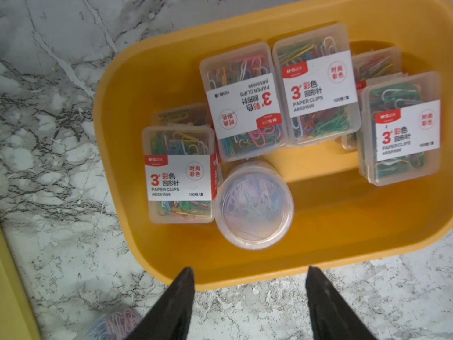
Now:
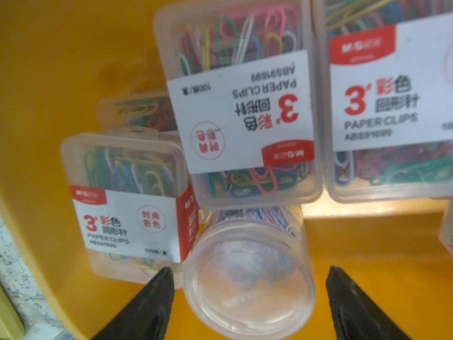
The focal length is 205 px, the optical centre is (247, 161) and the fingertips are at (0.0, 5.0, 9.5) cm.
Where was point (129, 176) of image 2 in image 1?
[180, 148]
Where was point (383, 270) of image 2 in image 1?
[338, 210]
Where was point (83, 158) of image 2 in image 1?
[150, 142]
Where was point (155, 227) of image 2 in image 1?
[197, 176]
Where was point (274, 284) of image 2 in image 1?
[269, 203]
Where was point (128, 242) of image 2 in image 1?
[178, 189]
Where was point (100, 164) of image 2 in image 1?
[161, 145]
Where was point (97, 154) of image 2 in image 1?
[159, 139]
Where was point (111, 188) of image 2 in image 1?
[171, 154]
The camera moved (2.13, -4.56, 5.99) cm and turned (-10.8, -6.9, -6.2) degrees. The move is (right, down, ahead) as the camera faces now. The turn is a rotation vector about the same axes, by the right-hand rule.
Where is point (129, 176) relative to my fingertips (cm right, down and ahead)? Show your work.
Match in image 1: (180, 148)
Lens distortion: small
With the camera's turn undone = (180, 148) rotated by (10.8, 6.9, 6.2) degrees = (209, 103)
Parallax in x = 209 - 129 = 80 px
Pixels from centre = 209 - 247 = -38 px
Depth = (focal length * move right - pixels from centre * move ahead) / parallax = (205 * 2.13 - (-38) * 5.99) / 80 = (436.65 - (-227.62)) / 80 = 664.27 / 80 = 8.3 cm
Right of the camera = (x - centre x) * depth / focal length = (129 - 247) * 8.3 / 205 = -4.8 cm
Down from the camera = (y - centre y) * depth / focal length = (176 - 161) * 8.3 / 205 = 0.6 cm
Offset = (right, down, depth) - fingertips = (-4.8, 0.6, 8.3) - (0.0, 5.0, 9.5) = (-4.8, -4.4, -1.2) cm
Between the fingers? no
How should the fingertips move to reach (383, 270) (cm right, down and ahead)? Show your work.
Match in image 1: (338, 210)
Lens distortion: small
With the camera's turn undone = (338, 210) rotated by (10.8, 6.9, 6.2) degrees = (362, 183)
Parallax in y = 183 - 270 = -87 px
Pixels from centre = 183 - 161 = 22 px
Depth = (focal length * move down - pixels from centre * move ahead) / parallax = (205 * (-4.56) - 22 * 5.99) / (-87) = (-934.8 - 131.78) / (-87) = -1066.58 / (-87) = 12.3 cm
Right of the camera ≈ 8.2 cm
Down from the camera ≈ 6.2 cm
Offset = (right, down, depth) - fingertips = (8.2, 6.2, 12.3) - (0.0, 5.0, 9.5) = (8.2, 1.2, 2.8) cm
Between the fingers? no
